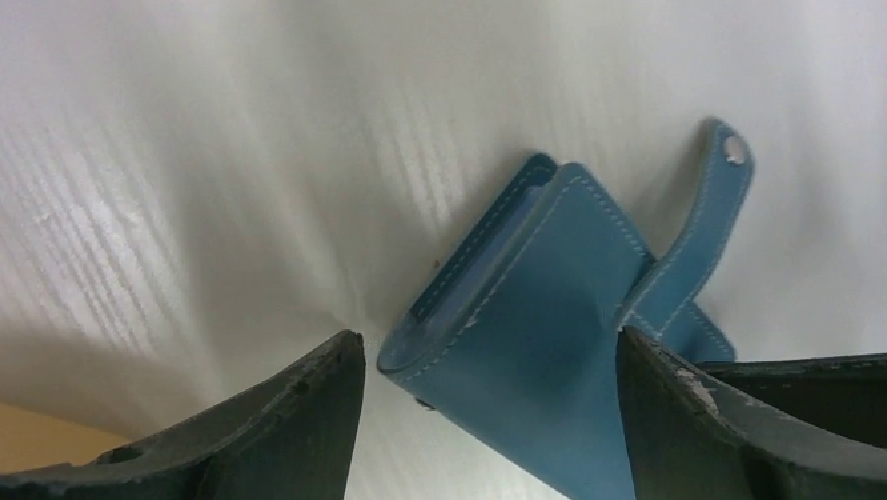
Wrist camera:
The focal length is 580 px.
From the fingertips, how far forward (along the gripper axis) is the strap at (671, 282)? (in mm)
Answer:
Something like 21 mm.
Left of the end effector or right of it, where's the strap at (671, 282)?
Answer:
Right, judging by the image.
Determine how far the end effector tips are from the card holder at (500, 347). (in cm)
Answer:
0.4 cm in a straight line.
